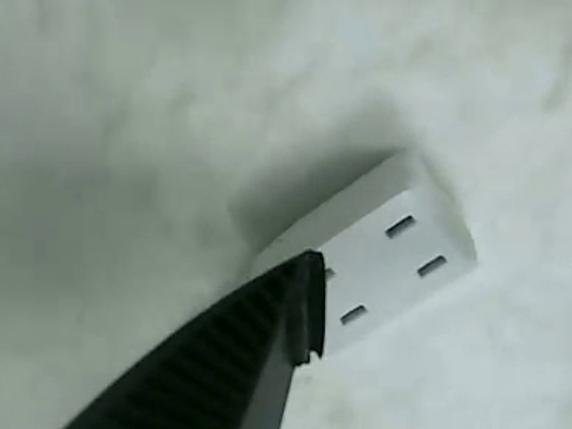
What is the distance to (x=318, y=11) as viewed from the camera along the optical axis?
0.496 ft

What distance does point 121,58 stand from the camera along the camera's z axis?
6.31 inches

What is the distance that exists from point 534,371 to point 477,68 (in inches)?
3.39

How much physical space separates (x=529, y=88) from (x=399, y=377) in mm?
86

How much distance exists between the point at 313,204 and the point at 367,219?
0.074 feet

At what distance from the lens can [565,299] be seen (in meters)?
0.174

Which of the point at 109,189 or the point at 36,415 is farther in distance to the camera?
the point at 36,415

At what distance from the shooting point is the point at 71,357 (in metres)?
0.196

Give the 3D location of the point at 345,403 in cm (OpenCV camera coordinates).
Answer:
(1.7, 5.3, 19.4)

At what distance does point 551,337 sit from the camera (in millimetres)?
180

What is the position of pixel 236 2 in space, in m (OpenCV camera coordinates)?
(-0.011, -0.047, 0.152)

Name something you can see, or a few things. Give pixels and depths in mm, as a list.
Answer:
- white socket block [384, 253]: 154 mm

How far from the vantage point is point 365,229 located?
0.152 meters

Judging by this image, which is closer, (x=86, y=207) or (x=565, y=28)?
(x=565, y=28)

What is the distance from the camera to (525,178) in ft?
0.531

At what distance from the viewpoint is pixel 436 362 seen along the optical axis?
0.186m

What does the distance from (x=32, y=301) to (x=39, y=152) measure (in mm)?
42

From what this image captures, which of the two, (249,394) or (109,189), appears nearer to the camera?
(249,394)
